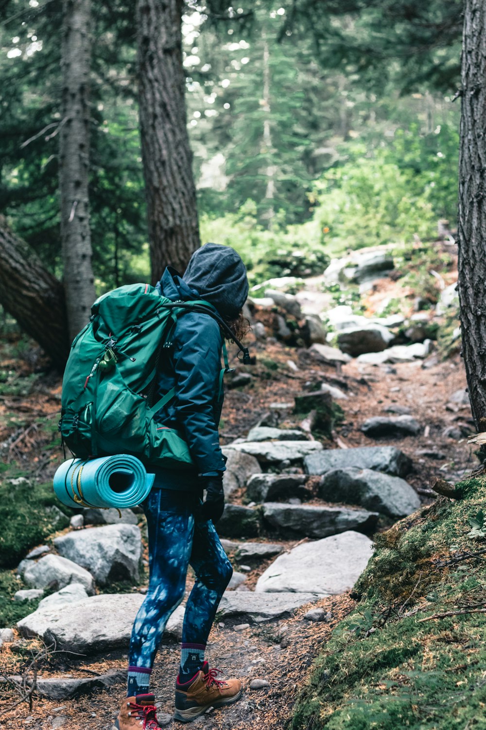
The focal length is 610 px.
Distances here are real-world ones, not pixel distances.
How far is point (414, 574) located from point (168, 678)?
4.79ft

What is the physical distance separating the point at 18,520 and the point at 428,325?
370 inches

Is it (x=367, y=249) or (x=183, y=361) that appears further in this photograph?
(x=367, y=249)

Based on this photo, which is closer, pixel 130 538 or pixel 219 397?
pixel 219 397

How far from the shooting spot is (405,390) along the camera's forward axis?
950 centimetres

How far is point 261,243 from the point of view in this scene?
1734cm

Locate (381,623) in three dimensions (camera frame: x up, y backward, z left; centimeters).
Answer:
(-105, -248, -56)

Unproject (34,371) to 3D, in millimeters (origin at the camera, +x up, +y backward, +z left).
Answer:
(-81, -8195, 2800)

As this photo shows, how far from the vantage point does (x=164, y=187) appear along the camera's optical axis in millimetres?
7527

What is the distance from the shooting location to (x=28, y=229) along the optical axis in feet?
33.9

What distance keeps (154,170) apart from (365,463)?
14.3 ft

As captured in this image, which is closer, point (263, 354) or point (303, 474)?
point (303, 474)

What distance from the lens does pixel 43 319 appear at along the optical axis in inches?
304

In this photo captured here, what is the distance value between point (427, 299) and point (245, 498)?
8.89 m

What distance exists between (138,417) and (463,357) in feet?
6.47

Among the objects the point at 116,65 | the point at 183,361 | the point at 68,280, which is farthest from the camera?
the point at 116,65

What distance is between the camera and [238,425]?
7.08 meters

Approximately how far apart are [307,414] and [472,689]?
553cm

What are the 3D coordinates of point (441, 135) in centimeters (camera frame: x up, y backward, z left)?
(721, -1923, -625)

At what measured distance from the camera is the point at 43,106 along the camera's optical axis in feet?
35.7

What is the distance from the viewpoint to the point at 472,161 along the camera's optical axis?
11.2 feet

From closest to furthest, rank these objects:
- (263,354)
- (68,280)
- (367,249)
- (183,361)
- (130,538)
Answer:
(183,361)
(130,538)
(68,280)
(263,354)
(367,249)

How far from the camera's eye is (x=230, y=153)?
3097 cm
